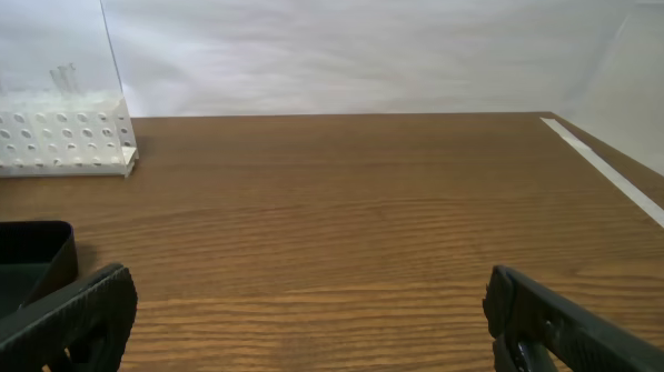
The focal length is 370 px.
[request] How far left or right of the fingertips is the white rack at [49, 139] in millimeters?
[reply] Left by 309 millimetres.
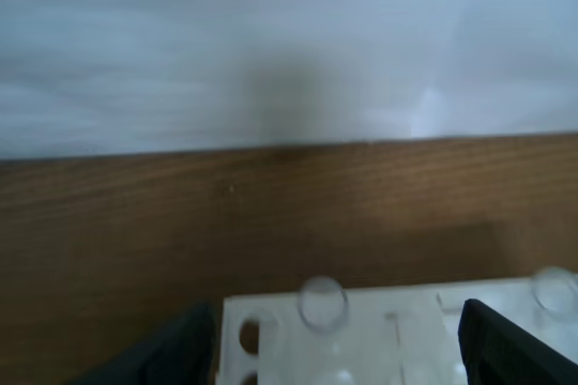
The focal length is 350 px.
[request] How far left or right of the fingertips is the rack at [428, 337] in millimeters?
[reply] Right by 37 millimetres.
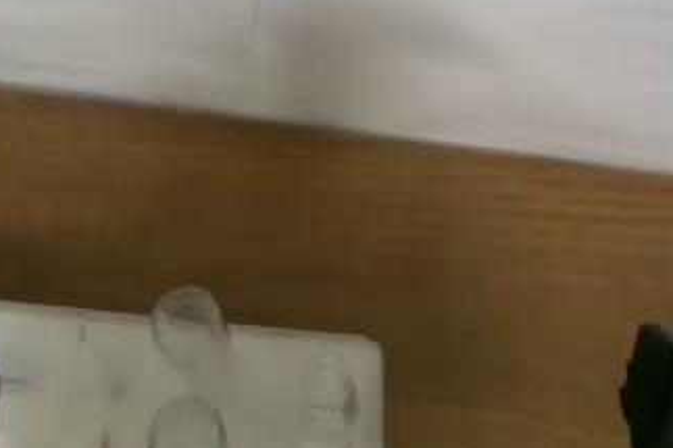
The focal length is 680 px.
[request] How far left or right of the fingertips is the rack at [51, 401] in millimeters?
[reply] Left by 71 millimetres.
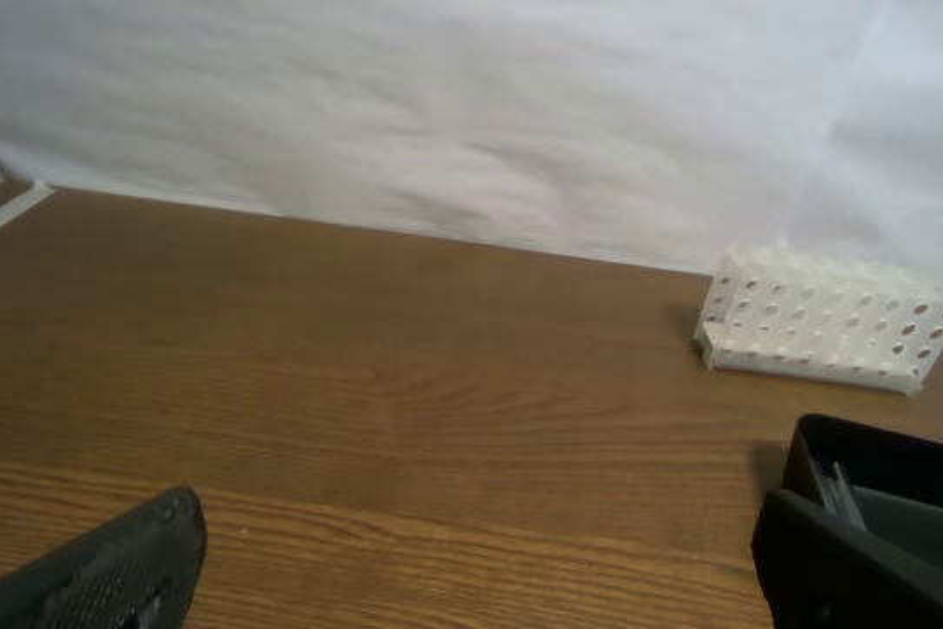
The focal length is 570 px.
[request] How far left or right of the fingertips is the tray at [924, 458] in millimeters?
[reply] Right by 264 millimetres.
